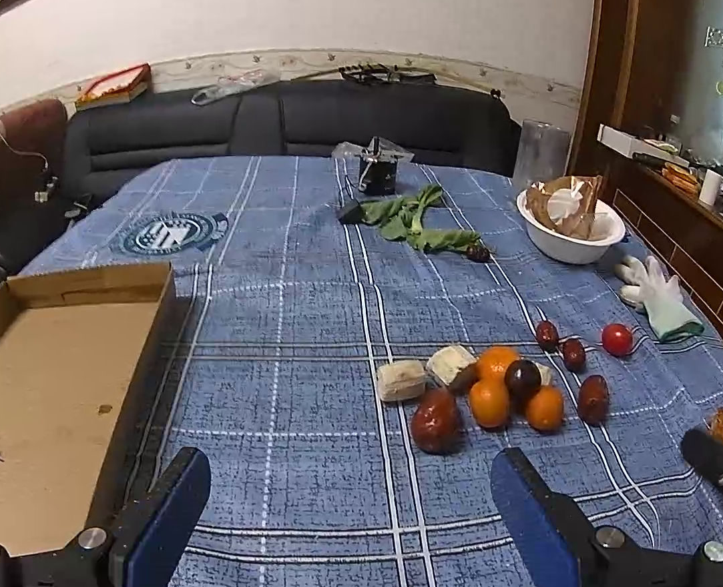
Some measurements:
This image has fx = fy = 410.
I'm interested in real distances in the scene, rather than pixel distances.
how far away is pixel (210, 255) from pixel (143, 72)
A string stretched from pixel (143, 72) to pixel (210, 255) would measure 149.0 centimetres.

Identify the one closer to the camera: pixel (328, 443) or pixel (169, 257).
Comparing pixel (328, 443) with pixel (169, 257), the nearer to the camera is pixel (328, 443).

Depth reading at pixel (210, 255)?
From the viewpoint of this photo, pixel (210, 255) is 43.1 centimetres away.

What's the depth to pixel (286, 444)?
The range from the camera to pixel (286, 444) is 23.8 centimetres.

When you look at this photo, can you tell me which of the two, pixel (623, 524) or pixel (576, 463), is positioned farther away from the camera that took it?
Ranking pixel (623, 524) and pixel (576, 463) by depth, the farther comes out as pixel (576, 463).

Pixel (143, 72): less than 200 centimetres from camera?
yes

